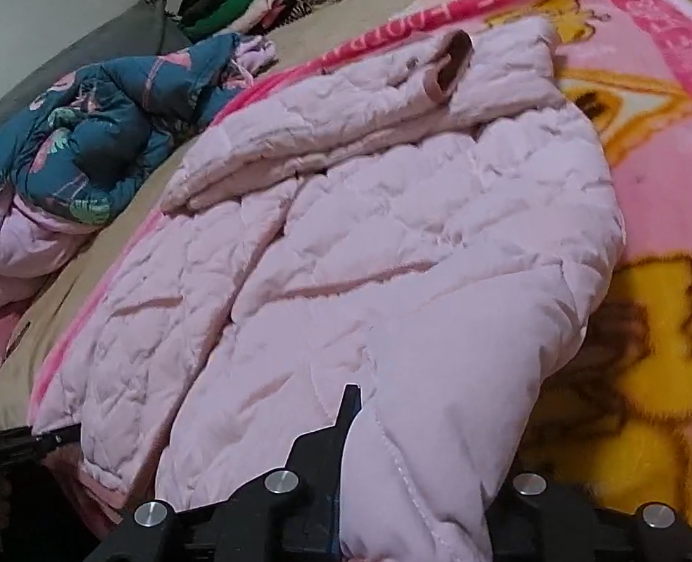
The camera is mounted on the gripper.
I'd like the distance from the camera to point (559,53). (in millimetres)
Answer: That's 419mm.
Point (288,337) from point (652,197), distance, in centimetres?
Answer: ~25.3cm
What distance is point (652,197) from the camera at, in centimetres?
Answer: 22.6cm.
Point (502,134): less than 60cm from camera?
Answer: yep
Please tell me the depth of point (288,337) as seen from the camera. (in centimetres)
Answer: Around 26.1cm.
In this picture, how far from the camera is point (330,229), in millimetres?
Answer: Roughly 327mm.
